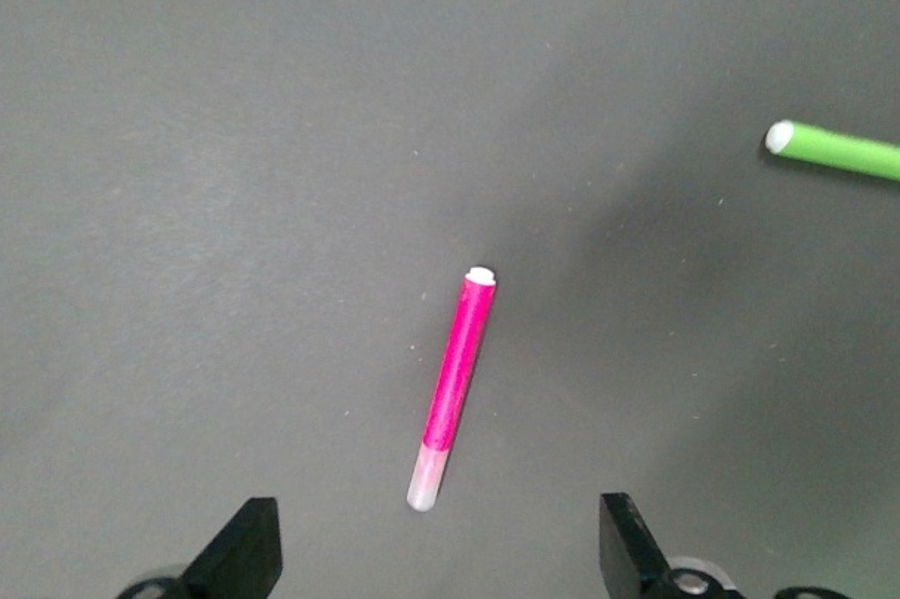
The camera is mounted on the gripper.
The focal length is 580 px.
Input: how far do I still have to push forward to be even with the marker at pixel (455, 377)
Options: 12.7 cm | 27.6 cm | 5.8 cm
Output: 12.7 cm
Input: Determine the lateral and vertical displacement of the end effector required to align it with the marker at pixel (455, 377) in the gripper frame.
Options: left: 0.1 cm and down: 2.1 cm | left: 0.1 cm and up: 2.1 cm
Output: left: 0.1 cm and up: 2.1 cm
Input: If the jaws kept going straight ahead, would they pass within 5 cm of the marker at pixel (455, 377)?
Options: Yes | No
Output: Yes
